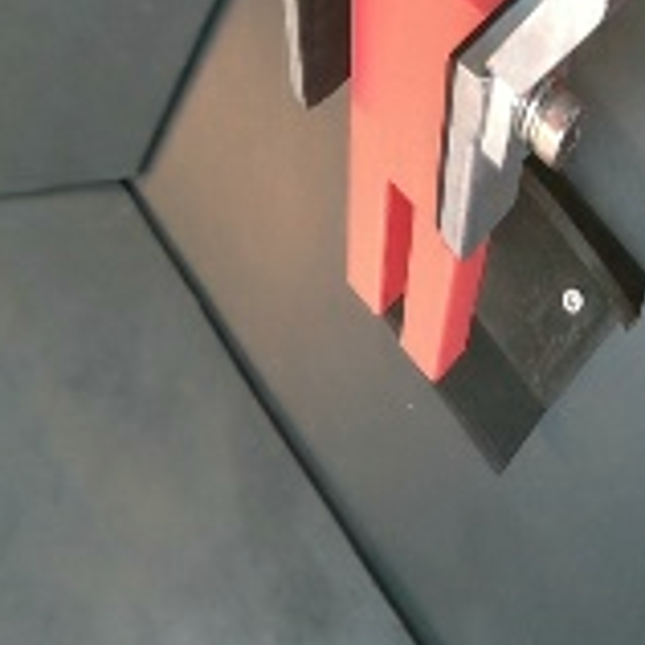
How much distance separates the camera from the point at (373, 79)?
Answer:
It's about 14.6 cm away.
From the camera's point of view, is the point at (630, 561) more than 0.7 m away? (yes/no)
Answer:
no
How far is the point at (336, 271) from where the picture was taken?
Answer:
Somewhere near 41.6 cm.
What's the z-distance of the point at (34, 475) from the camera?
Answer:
The depth is 43.9 cm.
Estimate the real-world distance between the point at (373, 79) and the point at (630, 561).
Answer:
Best guess: 29.4 cm.
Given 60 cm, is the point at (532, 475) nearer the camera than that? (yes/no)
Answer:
yes
